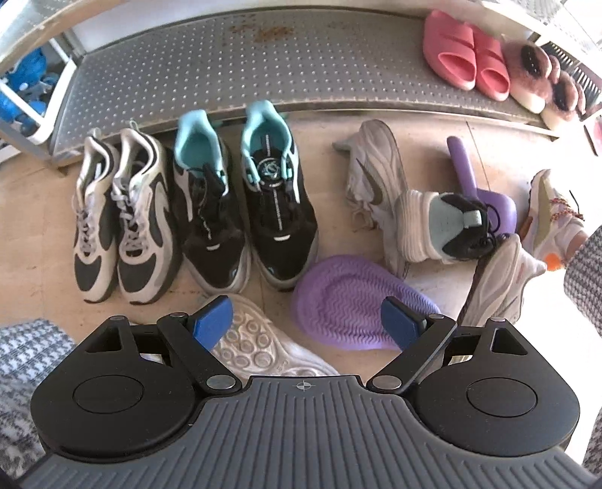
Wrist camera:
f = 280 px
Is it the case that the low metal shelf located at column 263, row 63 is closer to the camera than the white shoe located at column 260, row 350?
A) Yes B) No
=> B)
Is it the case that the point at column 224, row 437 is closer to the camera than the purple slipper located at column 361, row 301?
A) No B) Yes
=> B)
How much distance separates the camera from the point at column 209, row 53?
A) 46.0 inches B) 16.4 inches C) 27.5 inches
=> B)
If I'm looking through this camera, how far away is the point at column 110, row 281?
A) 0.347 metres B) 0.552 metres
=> A)
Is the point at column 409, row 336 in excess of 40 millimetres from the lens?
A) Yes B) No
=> A)
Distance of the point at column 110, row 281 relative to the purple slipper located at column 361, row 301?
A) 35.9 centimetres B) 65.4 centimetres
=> A)
